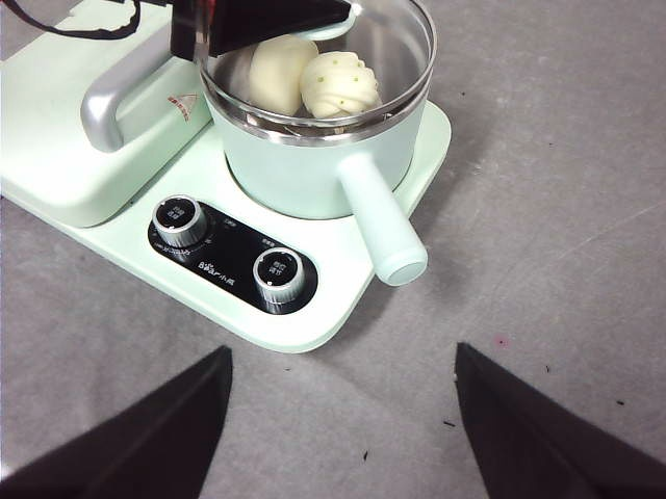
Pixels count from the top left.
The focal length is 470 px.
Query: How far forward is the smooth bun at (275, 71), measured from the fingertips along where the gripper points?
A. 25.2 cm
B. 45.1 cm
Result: A
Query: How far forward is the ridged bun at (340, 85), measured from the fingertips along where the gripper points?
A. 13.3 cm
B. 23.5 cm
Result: B
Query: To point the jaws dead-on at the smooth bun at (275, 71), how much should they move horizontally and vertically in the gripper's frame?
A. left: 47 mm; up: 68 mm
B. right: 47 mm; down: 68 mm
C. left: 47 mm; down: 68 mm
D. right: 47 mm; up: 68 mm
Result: A
